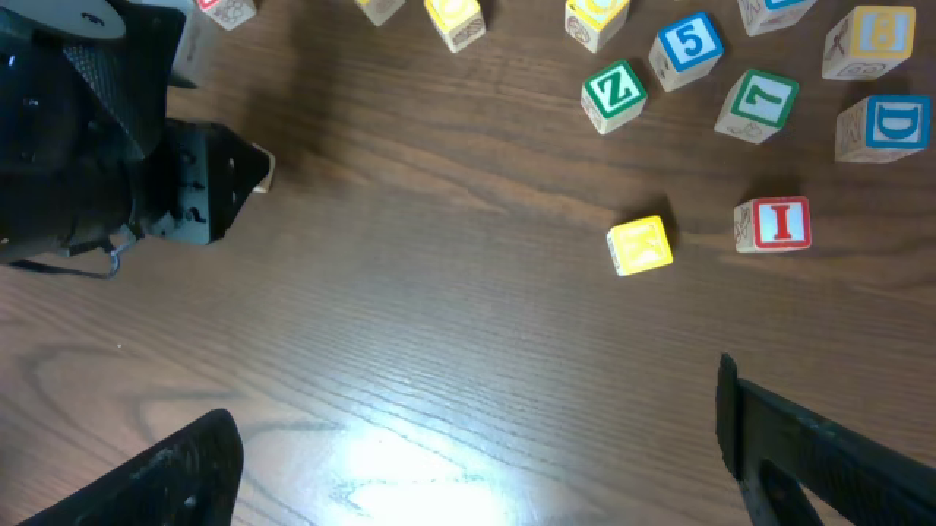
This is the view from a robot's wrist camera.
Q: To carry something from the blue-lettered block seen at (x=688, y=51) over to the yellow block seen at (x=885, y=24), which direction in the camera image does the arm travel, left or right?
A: right
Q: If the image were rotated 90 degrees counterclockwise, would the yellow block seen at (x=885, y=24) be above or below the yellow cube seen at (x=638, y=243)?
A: above
